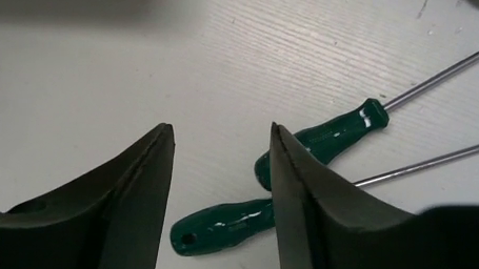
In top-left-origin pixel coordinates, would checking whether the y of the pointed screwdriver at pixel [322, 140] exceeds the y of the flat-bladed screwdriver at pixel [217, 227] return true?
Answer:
no
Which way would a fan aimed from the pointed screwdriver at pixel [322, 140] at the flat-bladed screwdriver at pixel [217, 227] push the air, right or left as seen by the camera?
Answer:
left
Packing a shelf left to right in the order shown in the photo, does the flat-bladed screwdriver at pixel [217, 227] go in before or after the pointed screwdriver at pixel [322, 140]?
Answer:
before
